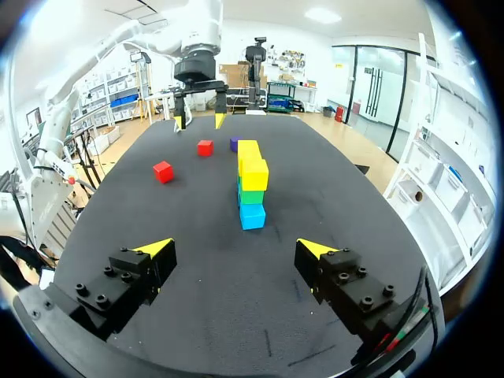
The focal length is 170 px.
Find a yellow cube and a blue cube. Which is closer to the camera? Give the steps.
Yellow cube: pixel (254, 175), depth ≈ 19.6 cm
Blue cube: pixel (253, 214), depth ≈ 21.9 cm
Depths: 19.6 < 21.9
Closer: yellow cube
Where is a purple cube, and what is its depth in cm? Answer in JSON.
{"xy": [233, 142], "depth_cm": 40.5}
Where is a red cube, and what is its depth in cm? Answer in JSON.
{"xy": [163, 171], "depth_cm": 30.1}
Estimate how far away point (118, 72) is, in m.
2.736
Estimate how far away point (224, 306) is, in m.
0.144
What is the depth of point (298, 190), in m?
0.305
